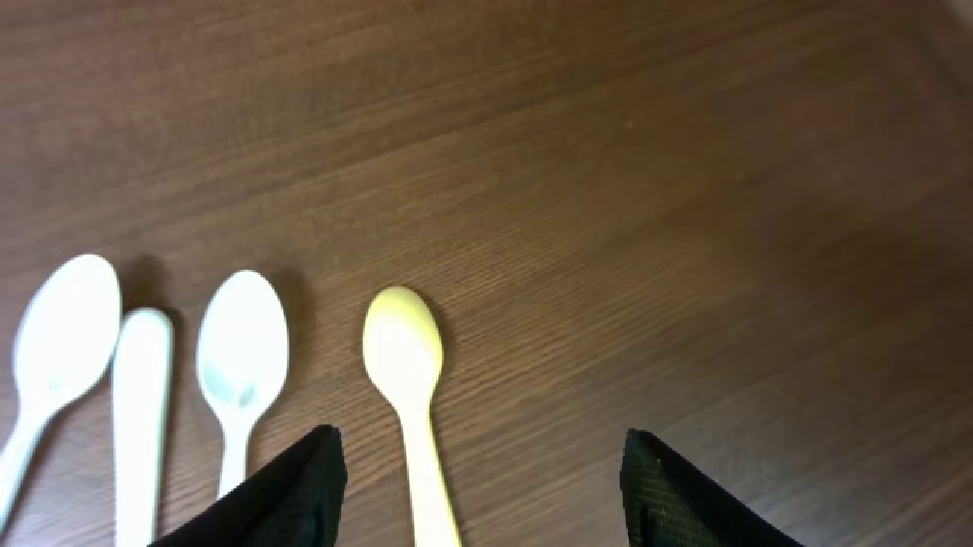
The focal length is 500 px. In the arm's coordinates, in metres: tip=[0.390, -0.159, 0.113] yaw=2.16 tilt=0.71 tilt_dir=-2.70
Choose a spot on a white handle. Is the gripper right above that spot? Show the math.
White handle: at (434, 523)
Spot straight below the gripper: (444, 428)
Offset right in the picture ≈ -0.003 m
Offset up in the picture ≈ -0.037 m
Picture right, in the arm's axes = (cos(yaw), sin(yaw)) = (cos(2.16), sin(2.16)) = (-0.556, 0.831)
Picture up, in the arm's axes = (-sin(yaw), cos(yaw)) = (-0.831, -0.556)
Move = offset right * picture right + offset up * picture up = -0.003 * (-0.556, 0.831) + (-0.037) * (-0.831, -0.556) = (0.032, 0.018) m
Target = tip + move = (0.390, -0.159) + (0.032, 0.018) = (0.422, -0.141) m
Distance to move = sqrt(0.032^2 + 0.018^2) = 0.037 m
Lined up (within 0.02 m)? 0.037 >= 0.02, so no
